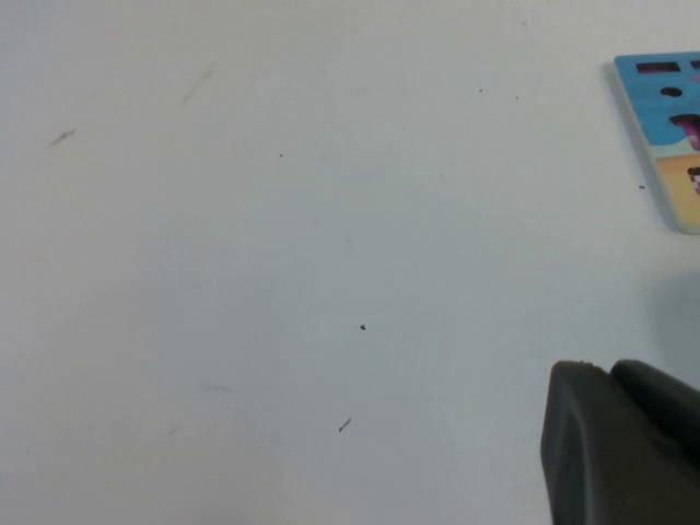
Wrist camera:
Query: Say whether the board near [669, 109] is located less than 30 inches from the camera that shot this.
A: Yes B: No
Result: A
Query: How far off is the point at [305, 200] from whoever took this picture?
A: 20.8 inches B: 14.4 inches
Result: B
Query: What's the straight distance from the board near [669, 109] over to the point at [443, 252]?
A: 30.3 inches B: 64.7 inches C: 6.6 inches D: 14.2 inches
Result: C
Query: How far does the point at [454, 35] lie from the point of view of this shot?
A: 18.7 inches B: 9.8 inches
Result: A
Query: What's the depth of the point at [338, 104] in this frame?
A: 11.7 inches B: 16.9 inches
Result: B
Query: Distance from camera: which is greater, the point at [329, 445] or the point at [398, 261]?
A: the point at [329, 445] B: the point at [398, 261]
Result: B
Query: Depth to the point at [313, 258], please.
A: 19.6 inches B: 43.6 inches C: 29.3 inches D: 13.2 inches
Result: D
